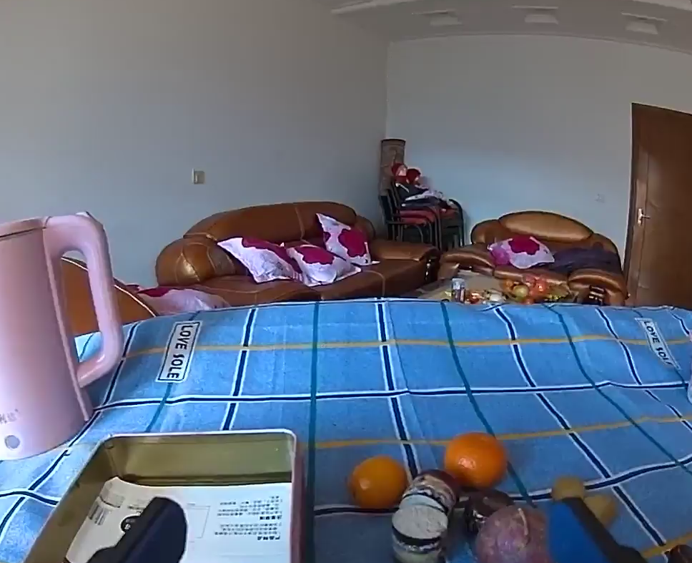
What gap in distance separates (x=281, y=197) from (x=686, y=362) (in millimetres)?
3229

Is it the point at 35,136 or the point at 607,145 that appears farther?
the point at 607,145

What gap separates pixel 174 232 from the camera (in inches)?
104.04

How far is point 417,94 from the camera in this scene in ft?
14.625

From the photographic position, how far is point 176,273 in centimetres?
239.5

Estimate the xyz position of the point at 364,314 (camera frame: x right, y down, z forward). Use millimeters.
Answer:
(23, 39, 521)

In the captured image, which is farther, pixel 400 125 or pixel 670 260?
pixel 400 125

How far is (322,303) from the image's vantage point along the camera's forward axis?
0.540 meters

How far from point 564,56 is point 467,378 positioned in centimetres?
449.4

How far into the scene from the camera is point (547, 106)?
379.1 centimetres

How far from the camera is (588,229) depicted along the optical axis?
3514 mm

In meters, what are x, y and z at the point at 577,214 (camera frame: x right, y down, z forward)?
(2.211, -0.749, 3.805)

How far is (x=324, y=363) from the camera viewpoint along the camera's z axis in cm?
45.5

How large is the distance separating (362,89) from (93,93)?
2.847m

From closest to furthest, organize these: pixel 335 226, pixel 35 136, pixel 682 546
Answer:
1. pixel 682 546
2. pixel 35 136
3. pixel 335 226

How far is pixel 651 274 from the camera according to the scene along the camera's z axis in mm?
3544

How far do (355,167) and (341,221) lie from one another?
997 millimetres

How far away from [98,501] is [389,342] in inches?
13.38

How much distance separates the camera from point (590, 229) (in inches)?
147.69

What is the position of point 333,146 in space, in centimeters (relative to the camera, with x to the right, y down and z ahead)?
(-12.3, -127.2, 396.0)

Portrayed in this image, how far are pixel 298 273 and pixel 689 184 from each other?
147.77 inches

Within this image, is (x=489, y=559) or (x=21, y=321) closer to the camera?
(x=489, y=559)

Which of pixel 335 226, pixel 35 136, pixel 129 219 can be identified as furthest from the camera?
pixel 335 226
